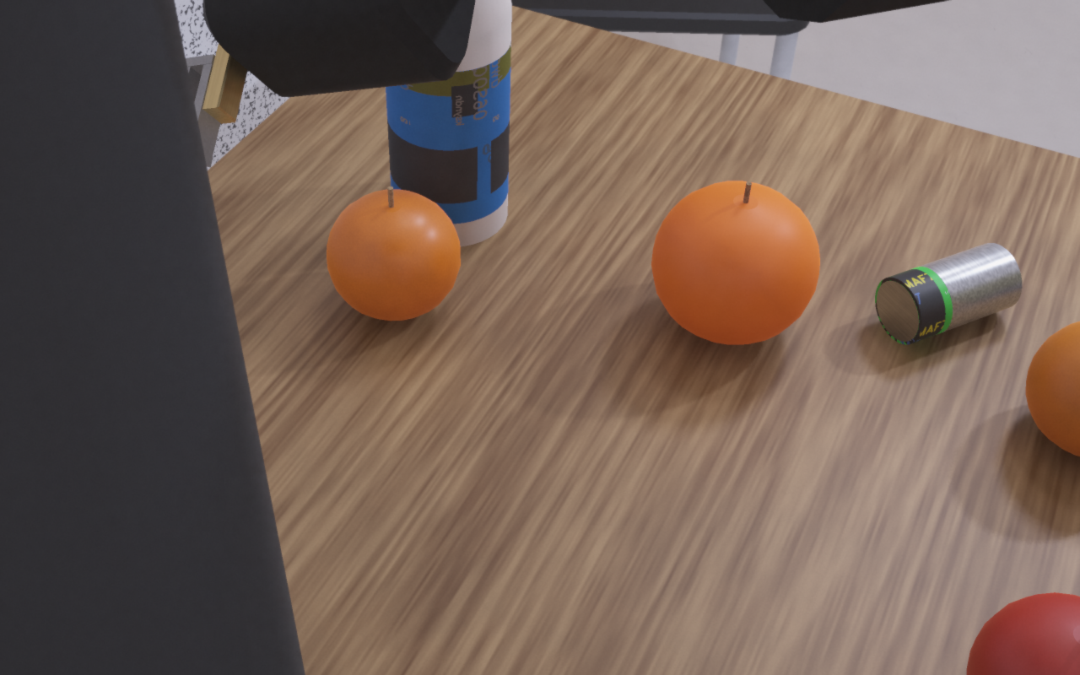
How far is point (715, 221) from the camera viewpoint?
22.95 inches

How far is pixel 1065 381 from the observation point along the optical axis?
1.808 ft

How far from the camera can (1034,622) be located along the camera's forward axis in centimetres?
45.0

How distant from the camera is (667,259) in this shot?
59.4 centimetres

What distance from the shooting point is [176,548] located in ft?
0.60

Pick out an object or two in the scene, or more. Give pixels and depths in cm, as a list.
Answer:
- battery [947, 293]: 61.2 cm

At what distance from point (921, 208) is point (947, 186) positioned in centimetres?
2.8

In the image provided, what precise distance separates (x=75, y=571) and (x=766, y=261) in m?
0.44

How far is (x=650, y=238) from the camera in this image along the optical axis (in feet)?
2.23

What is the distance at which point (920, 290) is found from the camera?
23.95 inches

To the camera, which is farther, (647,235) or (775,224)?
(647,235)

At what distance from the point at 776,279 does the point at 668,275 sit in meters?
0.05

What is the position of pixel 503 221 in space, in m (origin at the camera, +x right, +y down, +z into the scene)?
(-0.019, -0.060, 0.683)

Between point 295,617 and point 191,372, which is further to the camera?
point 295,617

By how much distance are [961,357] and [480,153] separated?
0.810ft

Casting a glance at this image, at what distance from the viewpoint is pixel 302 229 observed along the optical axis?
2.221ft

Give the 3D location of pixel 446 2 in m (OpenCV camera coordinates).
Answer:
(-0.026, -0.092, 0.365)

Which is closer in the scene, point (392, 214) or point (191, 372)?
point (191, 372)
